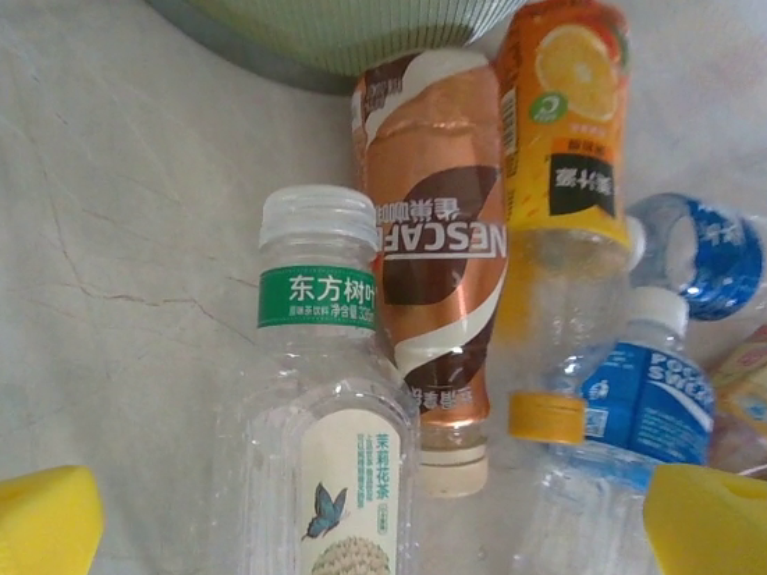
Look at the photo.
[INFO] fingertip distance (the orange juice bottle at (564,120)) (cm): 20
[INFO] fingertip plane to the blue-labelled Pocari Sweat bottle at (627,428) (cm): 11
[INFO] the blue-labelled Pocari Sweat bottle at (627,428) side relative to gripper (left/right): right
